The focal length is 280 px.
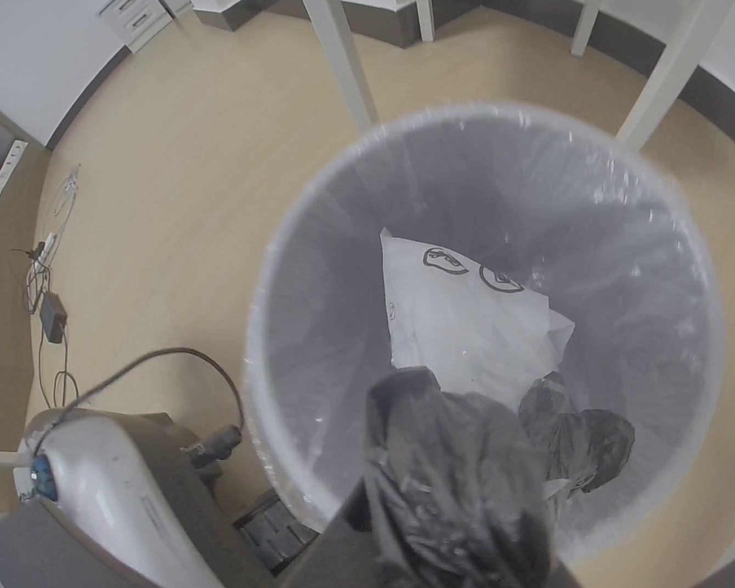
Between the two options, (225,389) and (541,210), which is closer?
(541,210)

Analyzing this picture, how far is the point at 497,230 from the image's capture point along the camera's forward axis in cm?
18.9

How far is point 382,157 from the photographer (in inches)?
5.97

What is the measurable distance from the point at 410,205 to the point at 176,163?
2.354ft

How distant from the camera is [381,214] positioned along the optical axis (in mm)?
179

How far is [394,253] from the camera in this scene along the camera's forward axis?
0.137 meters

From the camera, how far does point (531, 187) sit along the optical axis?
140 millimetres

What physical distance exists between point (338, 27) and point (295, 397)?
1.036ft

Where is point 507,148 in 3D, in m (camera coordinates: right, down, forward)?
(0.075, -0.081, 0.133)

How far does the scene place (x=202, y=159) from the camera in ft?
1.905

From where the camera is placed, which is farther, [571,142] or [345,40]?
[345,40]

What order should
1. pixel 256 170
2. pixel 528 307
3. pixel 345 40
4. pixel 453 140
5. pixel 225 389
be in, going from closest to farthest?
1. pixel 528 307
2. pixel 453 140
3. pixel 345 40
4. pixel 225 389
5. pixel 256 170

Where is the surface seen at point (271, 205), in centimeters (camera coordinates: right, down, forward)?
(-16.8, -14.8, 47.3)

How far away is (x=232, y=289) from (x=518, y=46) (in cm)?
72.8

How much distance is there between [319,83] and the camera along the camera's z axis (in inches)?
20.80

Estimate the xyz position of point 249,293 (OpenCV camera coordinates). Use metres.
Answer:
(-0.187, 0.001, 0.445)

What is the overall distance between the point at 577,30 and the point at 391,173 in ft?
1.967

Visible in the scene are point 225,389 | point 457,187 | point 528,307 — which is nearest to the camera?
point 528,307

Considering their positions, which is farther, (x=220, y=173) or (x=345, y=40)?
(x=220, y=173)

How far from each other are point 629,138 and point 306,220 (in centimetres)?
34.9

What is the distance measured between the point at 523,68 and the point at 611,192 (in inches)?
19.92

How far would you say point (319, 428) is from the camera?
0.448 ft

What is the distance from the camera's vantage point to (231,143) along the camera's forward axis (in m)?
0.559
